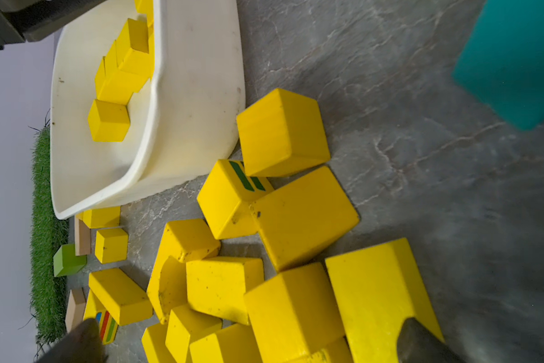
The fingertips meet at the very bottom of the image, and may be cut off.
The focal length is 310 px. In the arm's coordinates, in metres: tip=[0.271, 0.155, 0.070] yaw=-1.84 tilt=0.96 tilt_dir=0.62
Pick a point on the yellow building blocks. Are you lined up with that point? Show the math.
Yellow building blocks: at (295, 313)
Spot straight below the gripper: (330, 303)
Error right in the picture ≈ -0.008 m
Error up in the picture ≈ -0.002 m
Picture right, in the arm's axes = (cos(yaw), sin(yaw)) = (cos(-1.84), sin(-1.84)) = (-0.266, -0.964)
Picture up, in the arm's axes = (-sin(yaw), cos(yaw)) = (0.964, -0.266)
Move = error right × picture right + error up × picture up = -0.008 × (-0.266, -0.964) + (-0.002) × (0.964, -0.266) = (0.000, 0.008) m
Goal = tip + move = (0.271, 0.155) + (0.000, 0.008) = (0.271, 0.163) m
Length of the move = √(0.000² + 0.008²) = 0.008 m
Lined up (within 0.02 m)? 0.008 < 0.02, so yes
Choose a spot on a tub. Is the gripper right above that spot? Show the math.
Tub: at (199, 40)
Spot straight below the gripper: (330, 303)
Error right in the picture ≈ -0.056 m
Error up in the picture ≈ 0.114 m
Picture right, in the arm's axes = (cos(yaw), sin(yaw)) = (cos(-1.84), sin(-1.84)) = (-0.266, -0.964)
Picture up, in the arm's axes = (-sin(yaw), cos(yaw)) = (0.964, -0.266)
Move = error right × picture right + error up × picture up = -0.056 × (-0.266, -0.964) + 0.114 × (0.964, -0.266) = (0.125, 0.024) m
Goal = tip + move = (0.271, 0.155) + (0.125, 0.024) = (0.396, 0.179) m
Length of the move = √(0.125² + 0.024²) = 0.127 m
Lined up (within 0.02 m)? 0.127 ≥ 0.02, so no
